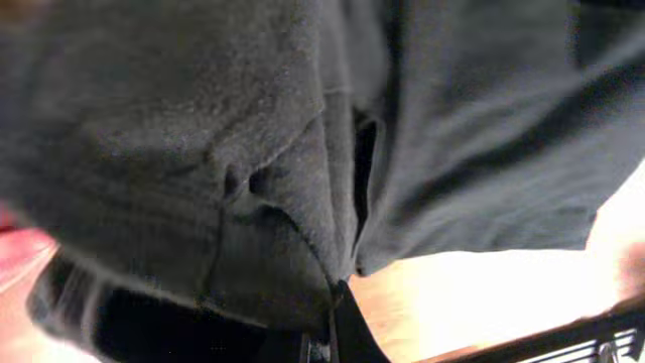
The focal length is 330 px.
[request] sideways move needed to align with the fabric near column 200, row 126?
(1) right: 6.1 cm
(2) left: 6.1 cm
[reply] 2
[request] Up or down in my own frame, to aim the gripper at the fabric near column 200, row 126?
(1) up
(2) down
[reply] 1
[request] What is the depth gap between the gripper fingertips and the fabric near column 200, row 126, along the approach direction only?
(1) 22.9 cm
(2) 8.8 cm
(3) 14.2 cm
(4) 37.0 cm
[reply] 2
